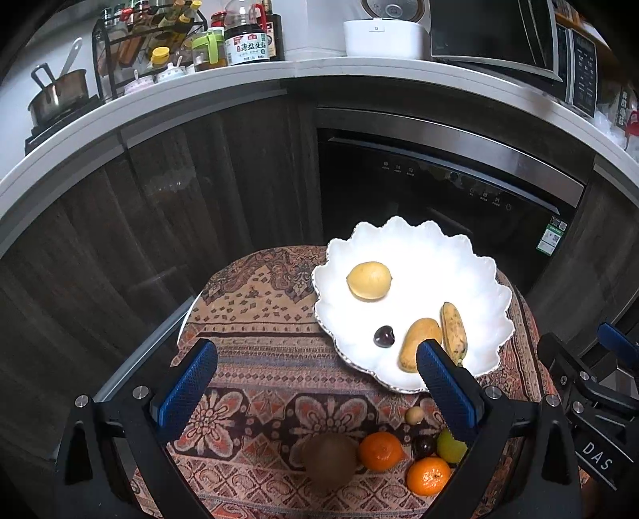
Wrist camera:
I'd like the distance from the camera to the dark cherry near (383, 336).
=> 29.4 centimeters
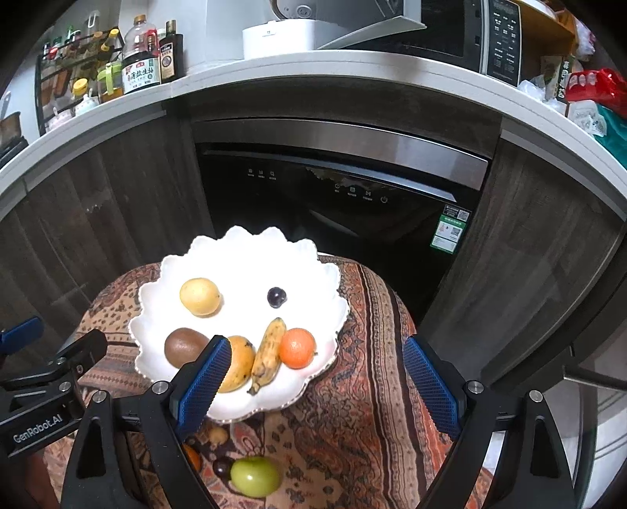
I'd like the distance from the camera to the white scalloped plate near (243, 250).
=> 37.0 centimeters
